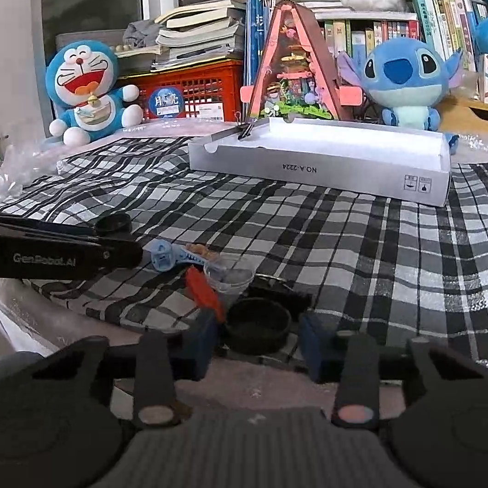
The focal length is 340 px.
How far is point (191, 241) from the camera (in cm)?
26.6
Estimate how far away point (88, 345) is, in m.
0.079
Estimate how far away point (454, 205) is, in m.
0.291
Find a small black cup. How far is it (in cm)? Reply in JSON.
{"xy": [259, 324], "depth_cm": 15.0}
